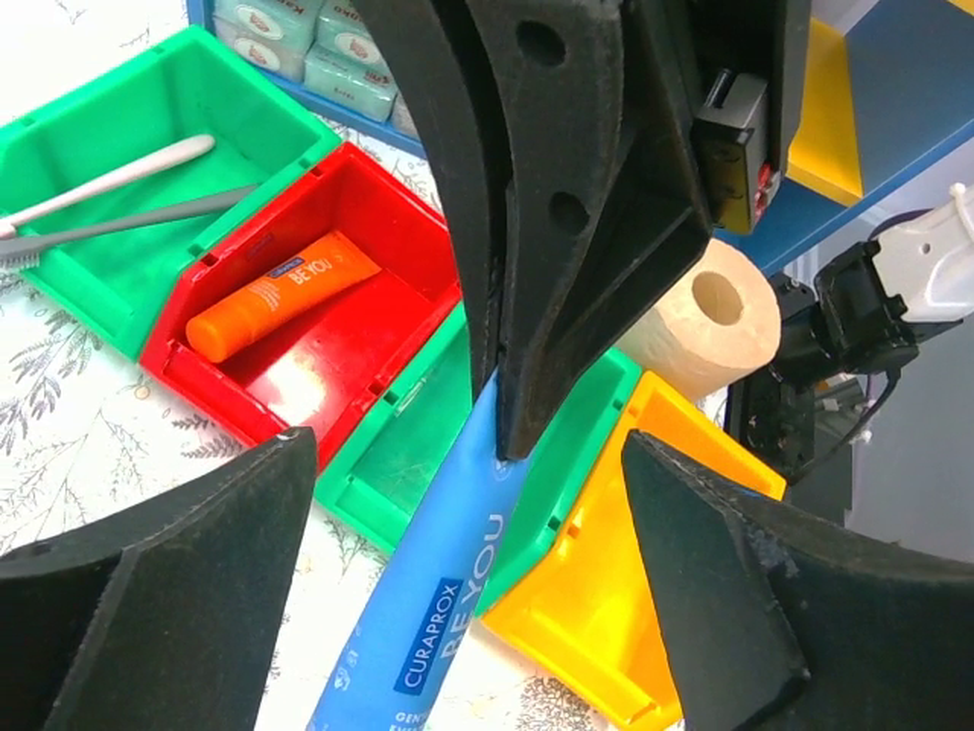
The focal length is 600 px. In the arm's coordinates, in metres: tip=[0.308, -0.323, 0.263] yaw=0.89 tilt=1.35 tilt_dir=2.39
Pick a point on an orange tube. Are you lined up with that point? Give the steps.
Orange tube: pixel (332, 265)
Going straight down, the gripper lands at: (466, 445)
Offset right in the image ≈ -0.032 m
Offset up in the image ≈ 0.193 m
Image right, in the arm's axes = (cos(yaw), sin(yaw)) = (cos(0.89), sin(0.89)) = (0.629, 0.777)
Image up, in the arm's axes = (-sin(yaw), cos(yaw)) = (-0.777, 0.629)
Move = offset right · image right + offset up · image up = -0.032 · (0.629, 0.777) + 0.193 · (-0.777, 0.629) = (-0.170, 0.097) m
Goal = tip + move = (0.308, -0.323) + (-0.170, 0.097) = (0.138, -0.226) m
Distance to move = √((-0.170)² + 0.097²) = 0.196 m
Lined up (within 0.02 m)? 0.196 ≥ 0.02, so no
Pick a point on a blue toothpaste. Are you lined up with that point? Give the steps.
Blue toothpaste: pixel (417, 616)
Going straight down, the gripper lands at: (466, 445)
Offset right in the image ≈ -0.006 m
Offset up in the image ≈ -0.038 m
Image right, in the arm's axes = (cos(yaw), sin(yaw)) = (cos(0.89), sin(0.89)) = (0.629, 0.777)
Image up, in the arm's axes = (-sin(yaw), cos(yaw)) = (-0.777, 0.629)
Move = offset right · image right + offset up · image up = -0.006 · (0.629, 0.777) + (-0.038) · (-0.777, 0.629) = (0.026, -0.029) m
Goal = tip + move = (0.308, -0.323) + (0.026, -0.029) = (0.334, -0.352) m
Distance to move = √(0.026² + (-0.029)²) = 0.039 m
Lined up (within 0.02 m)? 0.039 ≥ 0.02, so no
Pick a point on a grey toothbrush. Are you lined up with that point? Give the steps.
Grey toothbrush: pixel (22, 252)
Going straight down, the gripper lands at: (466, 445)
Offset right in the image ≈ -0.193 m
Offset up in the image ≈ 0.143 m
Image right, in the arm's axes = (cos(yaw), sin(yaw)) = (cos(0.89), sin(0.89)) = (0.629, 0.777)
Image up, in the arm's axes = (-sin(yaw), cos(yaw)) = (-0.777, 0.629)
Move = offset right · image right + offset up · image up = -0.193 · (0.629, 0.777) + 0.143 · (-0.777, 0.629) = (-0.233, -0.060) m
Goal = tip + move = (0.308, -0.323) + (-0.233, -0.060) = (0.075, -0.383) m
Distance to move = √((-0.233)² + (-0.060)²) = 0.241 m
Lined up (within 0.02 m)? 0.241 ≥ 0.02, so no
